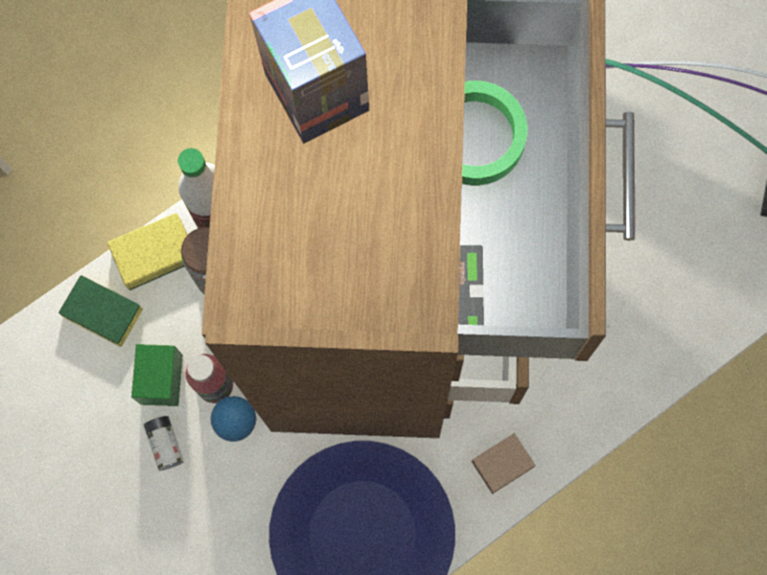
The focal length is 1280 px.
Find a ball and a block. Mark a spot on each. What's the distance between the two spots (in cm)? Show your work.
Ball: at (233, 419), depth: about 156.2 cm
Block: at (156, 375), depth: about 157.1 cm
Offset across the image: about 10.9 cm
Depth offset = 157.1 - 156.2 = 0.9 cm
Total distance = sqrt(offset across the image^2 + depth offset^2) = sqrt(10.9^2 + 0.9^2) = 10.9 cm
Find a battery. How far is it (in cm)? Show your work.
Position in the image: (163, 443)
Edges: (155, 419), (171, 467)
Size in the image = sqrt((171 - 155)^2 + (467 - 419)^2) = 51 px
Real size: about 6.3 cm
Distance = focal length * real size / size in the image = 1280 * 6.3 / 51 = 158.1 cm
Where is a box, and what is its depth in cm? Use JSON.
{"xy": [312, 63], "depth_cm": 100.6}
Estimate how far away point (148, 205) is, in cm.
245.4
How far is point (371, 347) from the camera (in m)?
1.073
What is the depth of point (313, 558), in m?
1.571
